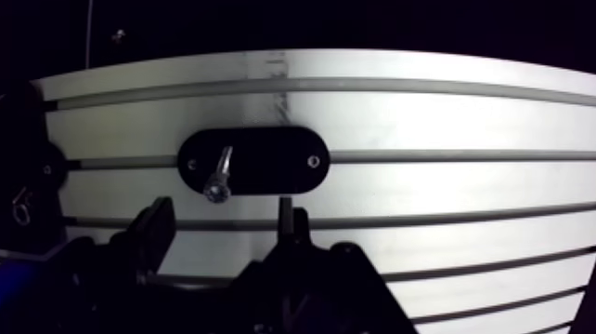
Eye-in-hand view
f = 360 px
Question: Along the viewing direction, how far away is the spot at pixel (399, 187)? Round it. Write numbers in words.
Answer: twenty-five centimetres

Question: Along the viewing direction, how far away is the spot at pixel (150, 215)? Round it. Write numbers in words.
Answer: fifteen centimetres

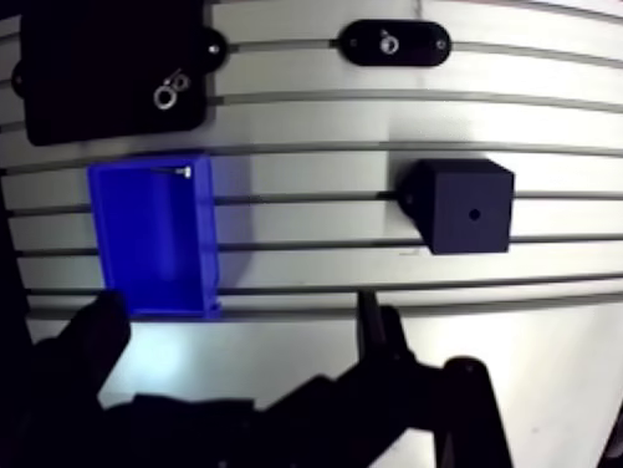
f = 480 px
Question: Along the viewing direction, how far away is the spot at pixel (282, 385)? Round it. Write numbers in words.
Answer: fifty-three centimetres

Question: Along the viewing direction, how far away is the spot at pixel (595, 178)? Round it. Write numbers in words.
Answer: forty-six centimetres

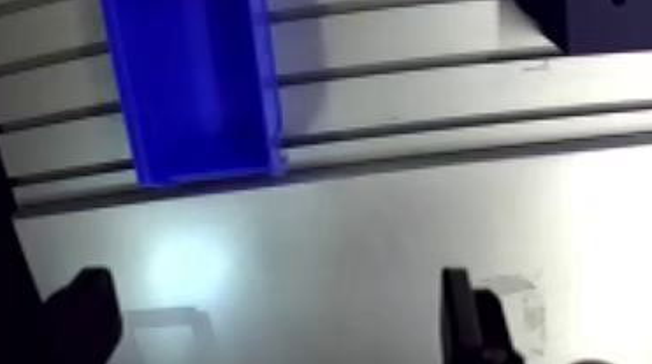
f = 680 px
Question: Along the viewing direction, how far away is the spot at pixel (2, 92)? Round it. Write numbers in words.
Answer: fifty-three centimetres

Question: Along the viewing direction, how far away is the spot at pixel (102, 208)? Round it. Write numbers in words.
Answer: fifty-five centimetres

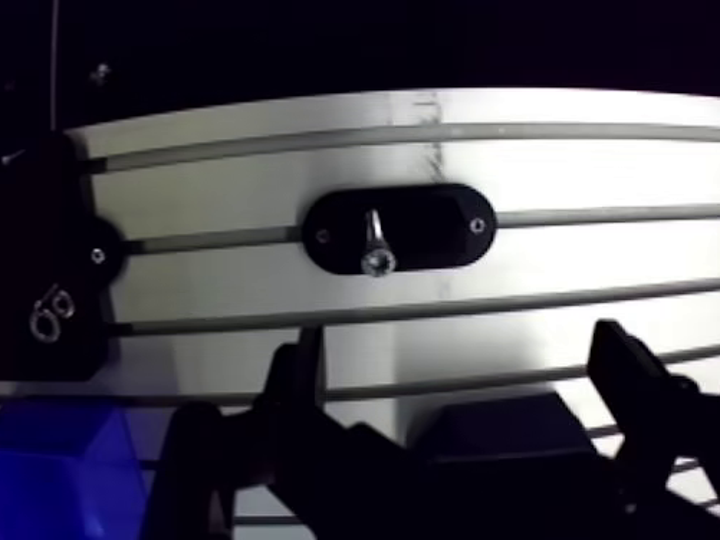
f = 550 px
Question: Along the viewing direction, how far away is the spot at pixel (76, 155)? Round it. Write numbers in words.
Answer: twenty-nine centimetres

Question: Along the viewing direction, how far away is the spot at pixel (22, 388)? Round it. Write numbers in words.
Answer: thirty-two centimetres

